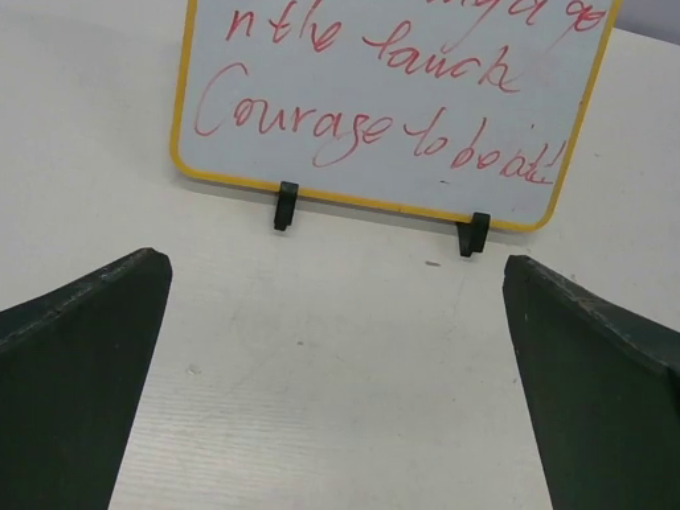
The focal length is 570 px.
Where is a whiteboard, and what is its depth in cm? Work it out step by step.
Position in the image: (396, 27)
Edges: (186, 17), (592, 84)
Apparent size = sqrt((592 - 186)^2 + (84 - 17)^2) = 411 px
Physical size ≈ 29.7 cm
Distance from the camera = focal length * physical size / apparent size = 570 * 29.7 / 411 = 41.2 cm
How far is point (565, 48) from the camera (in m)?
0.42
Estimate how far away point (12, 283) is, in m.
0.36
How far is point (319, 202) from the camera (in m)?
0.45
